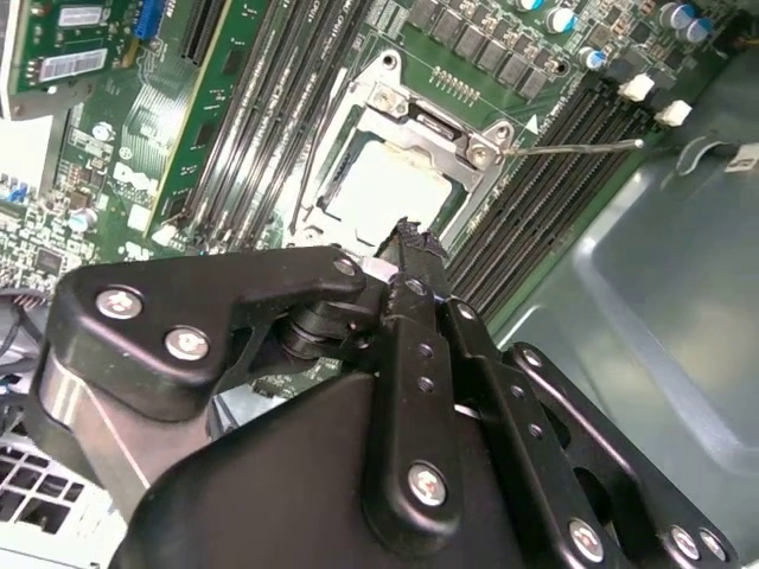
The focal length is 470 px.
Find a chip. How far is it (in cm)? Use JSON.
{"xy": [515, 68], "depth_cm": 18.1}
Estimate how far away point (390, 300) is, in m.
0.113
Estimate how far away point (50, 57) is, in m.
0.130
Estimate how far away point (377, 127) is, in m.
0.192
